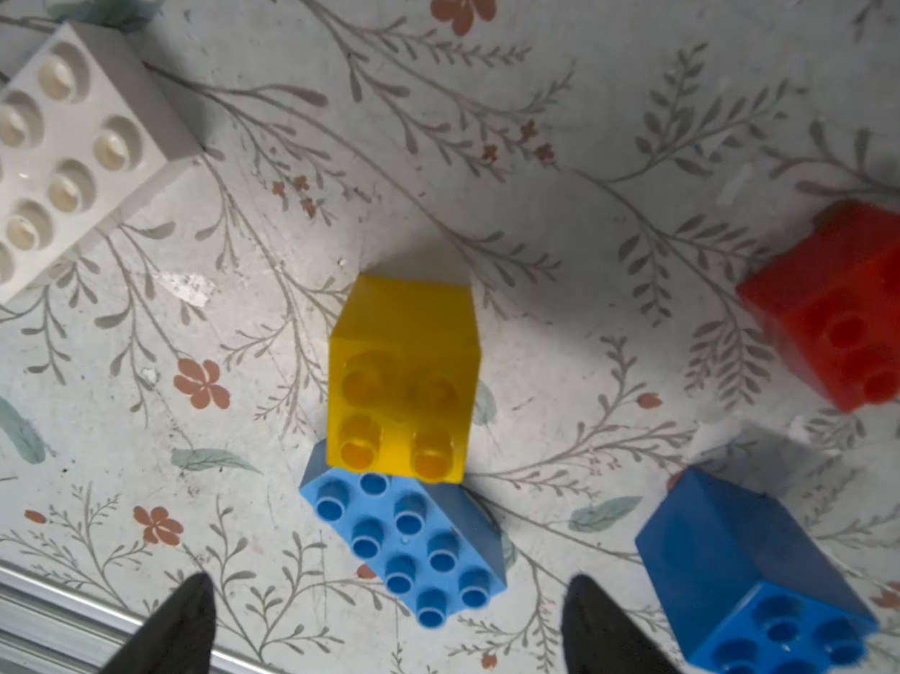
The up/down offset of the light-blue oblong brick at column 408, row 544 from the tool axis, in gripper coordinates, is 3 cm down.
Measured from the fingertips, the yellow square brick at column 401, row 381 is 4 cm away.
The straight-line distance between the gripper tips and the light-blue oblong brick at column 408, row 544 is 5 cm.
